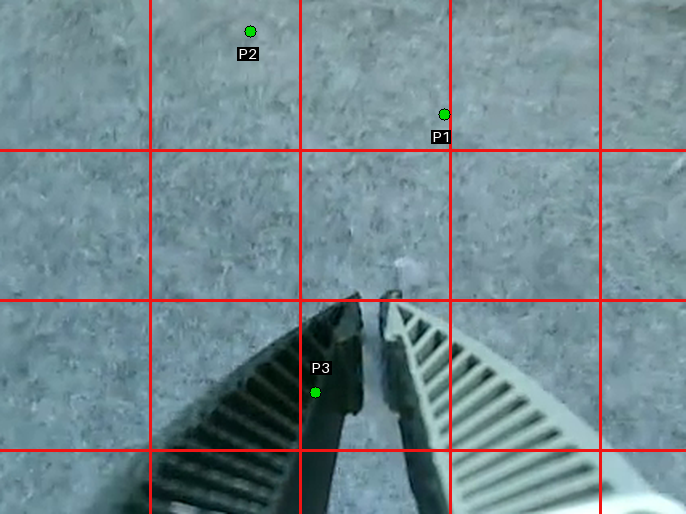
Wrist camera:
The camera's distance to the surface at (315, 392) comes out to 0.11 meters.
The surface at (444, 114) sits 0.21 meters from the camera.
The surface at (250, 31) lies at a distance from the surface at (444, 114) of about 0.07 meters.
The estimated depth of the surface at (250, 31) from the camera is 0.23 meters.
